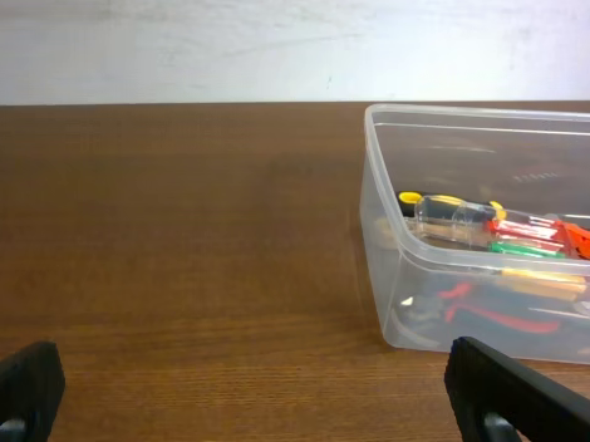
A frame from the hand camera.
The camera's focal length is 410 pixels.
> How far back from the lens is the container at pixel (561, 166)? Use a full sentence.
The depth of the container is 36.0cm.
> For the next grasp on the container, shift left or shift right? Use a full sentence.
Relative to my fingers, the container is on my right.
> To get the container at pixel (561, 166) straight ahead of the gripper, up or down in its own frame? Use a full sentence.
To aim directly at the container at pixel (561, 166), the end effector must shift, in its own frame, down.
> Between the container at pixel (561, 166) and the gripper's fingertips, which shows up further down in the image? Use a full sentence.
In the image, the gripper's fingertips appear further down.
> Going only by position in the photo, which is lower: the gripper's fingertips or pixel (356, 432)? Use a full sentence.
In the photo, pixel (356, 432) appears lower than the gripper's fingertips.
